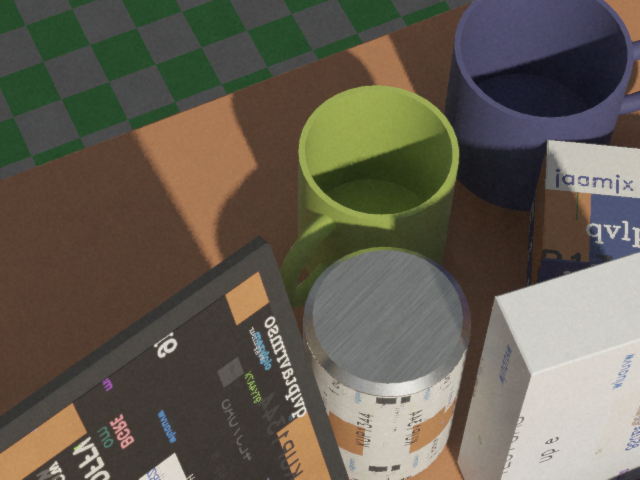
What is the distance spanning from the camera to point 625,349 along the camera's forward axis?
2.137ft

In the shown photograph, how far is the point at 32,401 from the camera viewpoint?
0.619 metres

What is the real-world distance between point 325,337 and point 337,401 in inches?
1.26

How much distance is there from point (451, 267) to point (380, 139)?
3.03 inches

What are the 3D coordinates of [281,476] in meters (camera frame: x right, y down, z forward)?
(-0.017, 0.104, 0.724)

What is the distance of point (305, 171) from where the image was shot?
31.05 inches

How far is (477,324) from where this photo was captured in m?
0.846

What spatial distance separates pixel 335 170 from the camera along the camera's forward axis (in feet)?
2.842

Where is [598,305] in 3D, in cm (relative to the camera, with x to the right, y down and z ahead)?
(11.1, 2.6, 65.6)

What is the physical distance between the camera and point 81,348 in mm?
836

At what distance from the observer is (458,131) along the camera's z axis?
858mm

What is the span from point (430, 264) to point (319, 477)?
108 mm

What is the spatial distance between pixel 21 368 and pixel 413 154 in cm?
22.7

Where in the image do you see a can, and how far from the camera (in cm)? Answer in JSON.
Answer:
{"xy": [387, 358], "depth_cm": 71.4}

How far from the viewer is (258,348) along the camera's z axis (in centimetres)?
67.7

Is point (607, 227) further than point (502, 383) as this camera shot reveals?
Yes

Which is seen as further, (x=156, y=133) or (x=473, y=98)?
(x=156, y=133)

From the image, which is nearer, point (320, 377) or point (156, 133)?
point (320, 377)
